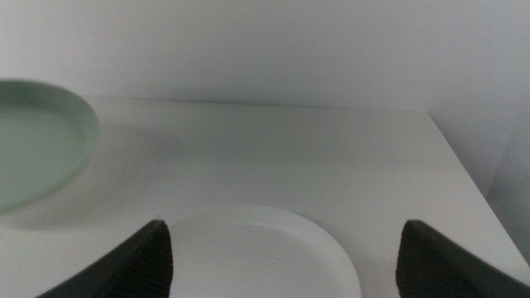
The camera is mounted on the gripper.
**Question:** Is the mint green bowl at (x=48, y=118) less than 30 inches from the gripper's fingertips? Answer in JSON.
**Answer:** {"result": true}

